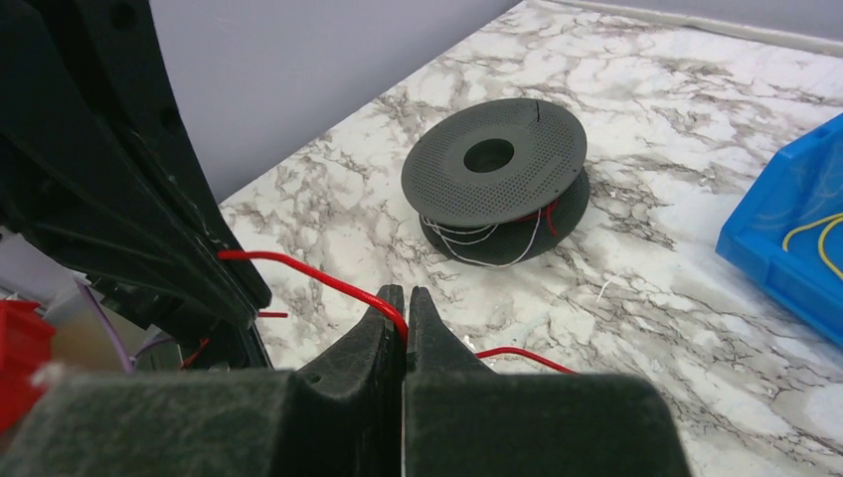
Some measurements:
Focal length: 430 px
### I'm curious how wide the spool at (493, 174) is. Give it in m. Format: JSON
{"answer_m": 0.174}

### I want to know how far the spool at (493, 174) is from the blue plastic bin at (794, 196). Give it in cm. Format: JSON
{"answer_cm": 24.5}

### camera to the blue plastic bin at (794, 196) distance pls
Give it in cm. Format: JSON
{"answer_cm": 33.0}

